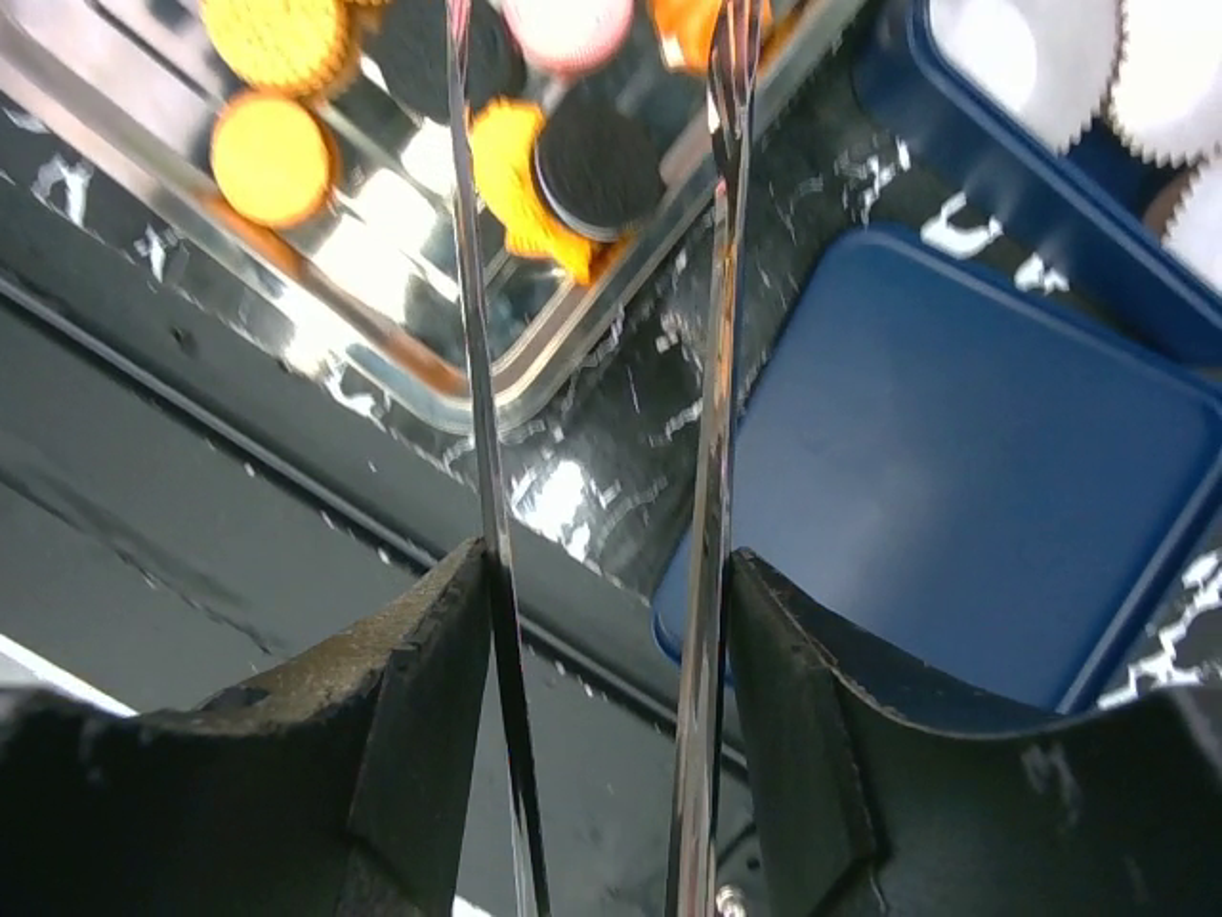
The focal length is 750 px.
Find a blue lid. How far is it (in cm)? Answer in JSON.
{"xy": [982, 476], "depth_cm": 29.4}
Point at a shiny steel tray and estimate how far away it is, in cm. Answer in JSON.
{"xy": [125, 77], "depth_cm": 26.4}
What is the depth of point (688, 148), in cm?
26.6
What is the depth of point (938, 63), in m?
0.213
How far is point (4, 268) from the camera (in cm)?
29.4
